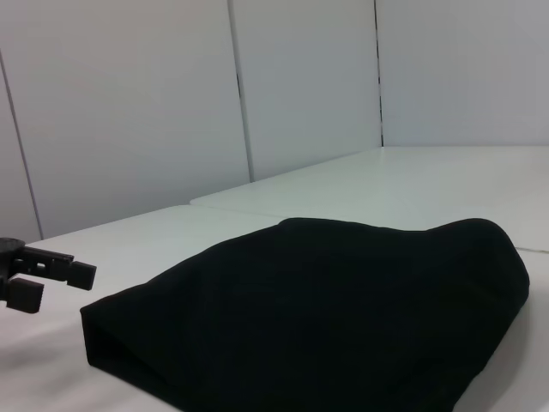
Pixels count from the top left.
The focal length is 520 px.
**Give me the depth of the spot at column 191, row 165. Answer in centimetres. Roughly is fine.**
around 101 centimetres

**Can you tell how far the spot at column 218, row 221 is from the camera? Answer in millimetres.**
around 750 millimetres

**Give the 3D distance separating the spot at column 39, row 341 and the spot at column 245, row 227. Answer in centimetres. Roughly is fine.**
around 32 centimetres

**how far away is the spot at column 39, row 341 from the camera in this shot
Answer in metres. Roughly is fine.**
around 0.42 metres

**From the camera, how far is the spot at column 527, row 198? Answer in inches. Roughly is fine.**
around 26 inches

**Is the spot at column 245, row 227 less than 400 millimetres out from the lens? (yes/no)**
no

